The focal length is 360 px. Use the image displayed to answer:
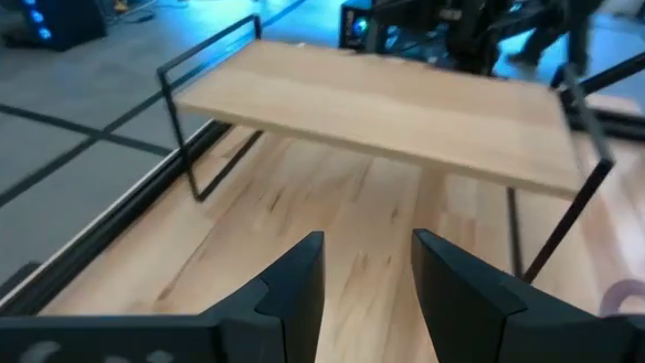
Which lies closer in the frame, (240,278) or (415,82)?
(240,278)

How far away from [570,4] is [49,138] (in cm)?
232.1

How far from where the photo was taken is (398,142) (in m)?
0.331

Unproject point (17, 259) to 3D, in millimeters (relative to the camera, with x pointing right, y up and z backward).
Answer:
(-1133, -291, -1349)

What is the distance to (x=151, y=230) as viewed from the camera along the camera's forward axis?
43.4 cm

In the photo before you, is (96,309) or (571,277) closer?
(96,309)

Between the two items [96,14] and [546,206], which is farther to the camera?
[96,14]

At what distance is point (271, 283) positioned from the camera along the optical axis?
7.1 centimetres

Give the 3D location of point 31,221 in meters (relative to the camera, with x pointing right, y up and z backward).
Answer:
(-1.199, -0.164, -1.497)

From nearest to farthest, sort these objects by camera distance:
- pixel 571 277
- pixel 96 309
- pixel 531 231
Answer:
pixel 96 309 → pixel 571 277 → pixel 531 231

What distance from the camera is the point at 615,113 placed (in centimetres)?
66.9

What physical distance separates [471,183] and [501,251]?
0.125m

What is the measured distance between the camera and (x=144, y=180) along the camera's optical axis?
0.473m

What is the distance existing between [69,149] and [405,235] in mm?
2024

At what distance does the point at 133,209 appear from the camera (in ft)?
1.448

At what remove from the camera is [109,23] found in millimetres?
3222

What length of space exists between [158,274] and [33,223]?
1494 mm

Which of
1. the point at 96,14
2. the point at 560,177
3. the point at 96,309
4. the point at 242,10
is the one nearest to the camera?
the point at 560,177

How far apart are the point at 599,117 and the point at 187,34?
10.498 feet

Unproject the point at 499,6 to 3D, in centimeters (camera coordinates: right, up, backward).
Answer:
(28.5, 28.3, -56.4)

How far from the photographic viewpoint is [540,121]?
1.219ft

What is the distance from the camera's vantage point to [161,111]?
2.203 m

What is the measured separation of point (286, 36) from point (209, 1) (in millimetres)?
1310
